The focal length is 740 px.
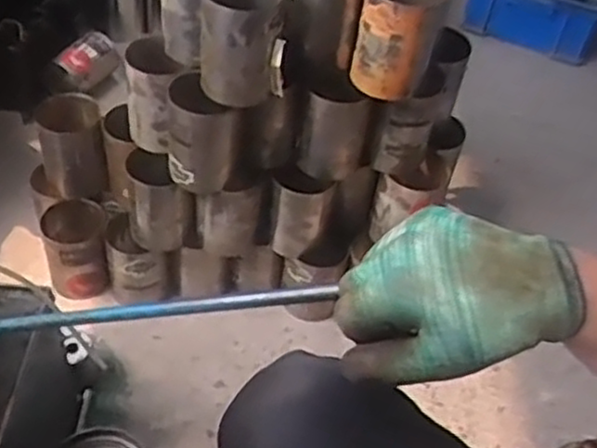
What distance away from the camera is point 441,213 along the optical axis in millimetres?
455

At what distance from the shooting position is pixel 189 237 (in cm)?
103.8

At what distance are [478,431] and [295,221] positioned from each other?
1.230ft

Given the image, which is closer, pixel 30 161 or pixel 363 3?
pixel 363 3

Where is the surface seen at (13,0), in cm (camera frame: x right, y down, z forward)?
(-54.3, -42.6, 135.9)

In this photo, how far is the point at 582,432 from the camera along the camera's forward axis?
106.3cm

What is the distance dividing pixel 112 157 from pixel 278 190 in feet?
0.82

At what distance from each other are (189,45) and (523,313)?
598 mm

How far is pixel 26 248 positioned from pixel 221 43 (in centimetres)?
55.1

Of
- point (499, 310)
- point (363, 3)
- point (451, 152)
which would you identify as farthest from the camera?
point (451, 152)

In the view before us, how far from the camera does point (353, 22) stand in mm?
872

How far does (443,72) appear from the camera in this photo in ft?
3.07

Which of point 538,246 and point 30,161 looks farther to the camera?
point 30,161

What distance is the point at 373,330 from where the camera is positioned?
0.44m

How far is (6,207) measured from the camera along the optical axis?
1.28 metres

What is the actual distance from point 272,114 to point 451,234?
49.3 cm

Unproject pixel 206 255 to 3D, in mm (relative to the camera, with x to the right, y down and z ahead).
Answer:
(-132, 45, 1053)

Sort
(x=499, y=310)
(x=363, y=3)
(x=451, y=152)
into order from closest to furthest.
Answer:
(x=499, y=310)
(x=363, y=3)
(x=451, y=152)

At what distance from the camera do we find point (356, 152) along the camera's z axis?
0.96m

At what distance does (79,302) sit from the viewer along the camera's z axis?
1.11 meters

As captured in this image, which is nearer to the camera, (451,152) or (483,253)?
(483,253)

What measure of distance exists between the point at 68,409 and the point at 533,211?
86.1cm

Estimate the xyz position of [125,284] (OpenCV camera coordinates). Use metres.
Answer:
(-0.254, 0.089, 1.076)
